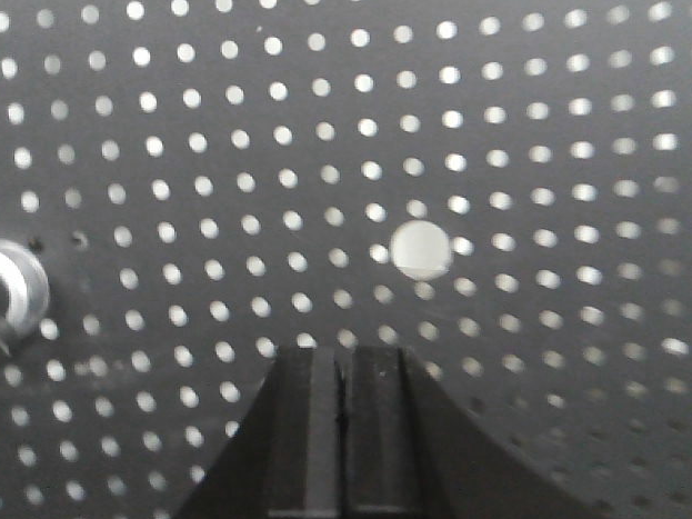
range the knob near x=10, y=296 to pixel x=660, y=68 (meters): 0.223
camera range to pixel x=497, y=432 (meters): 0.195
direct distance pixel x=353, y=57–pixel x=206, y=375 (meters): 0.124
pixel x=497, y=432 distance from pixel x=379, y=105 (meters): 0.121
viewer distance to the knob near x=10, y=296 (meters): 0.181
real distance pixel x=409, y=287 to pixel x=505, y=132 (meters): 0.064
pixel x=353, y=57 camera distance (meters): 0.189
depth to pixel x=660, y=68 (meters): 0.178
